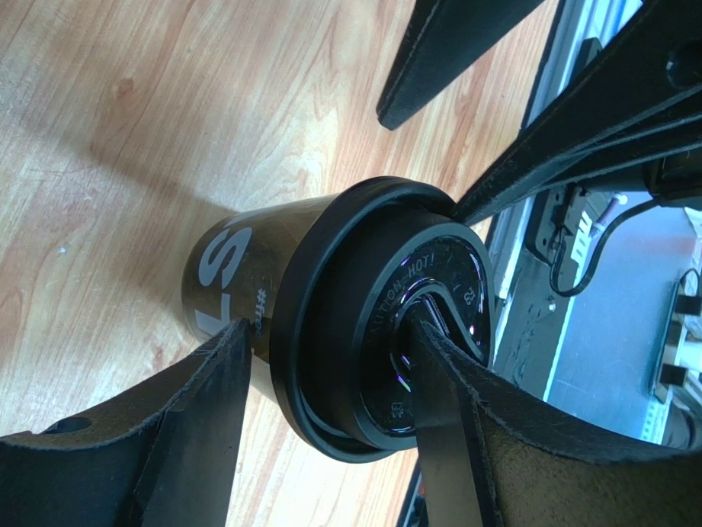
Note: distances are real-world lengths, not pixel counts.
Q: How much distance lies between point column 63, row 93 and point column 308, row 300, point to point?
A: The distance from point column 63, row 93 to point column 308, row 300 is 121 millimetres.
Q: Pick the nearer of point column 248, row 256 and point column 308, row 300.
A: Point column 248, row 256 and point column 308, row 300 differ in depth, and the closer of them is point column 308, row 300.
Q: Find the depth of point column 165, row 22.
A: The camera sees point column 165, row 22 at a depth of 190 millimetres.
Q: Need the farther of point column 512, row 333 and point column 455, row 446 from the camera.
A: Of the two, point column 512, row 333 and point column 455, row 446, the farther is point column 512, row 333.
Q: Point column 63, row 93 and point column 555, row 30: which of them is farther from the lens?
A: Between point column 63, row 93 and point column 555, row 30, the one lying at greater depth is point column 555, row 30.
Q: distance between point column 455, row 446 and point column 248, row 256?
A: The actual distance between point column 455, row 446 and point column 248, row 256 is close to 90 millimetres.
